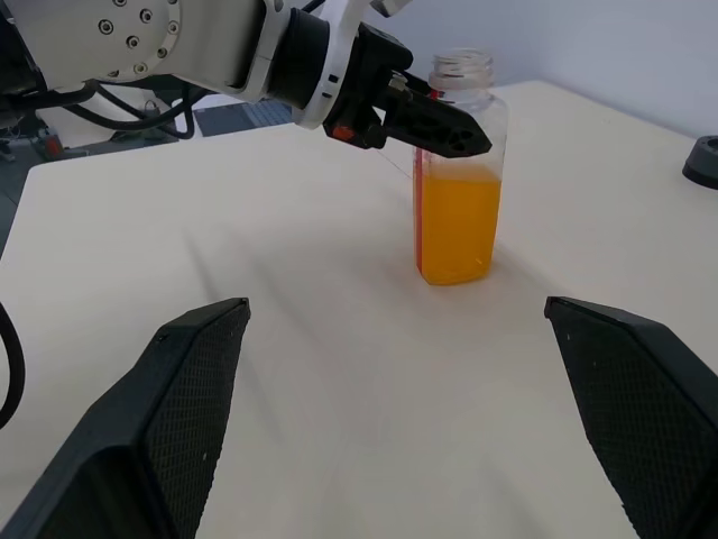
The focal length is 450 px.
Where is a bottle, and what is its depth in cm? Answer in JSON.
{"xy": [457, 191], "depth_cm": 29.0}
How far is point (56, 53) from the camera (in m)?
0.186
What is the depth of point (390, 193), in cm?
45.8
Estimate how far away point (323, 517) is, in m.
0.209
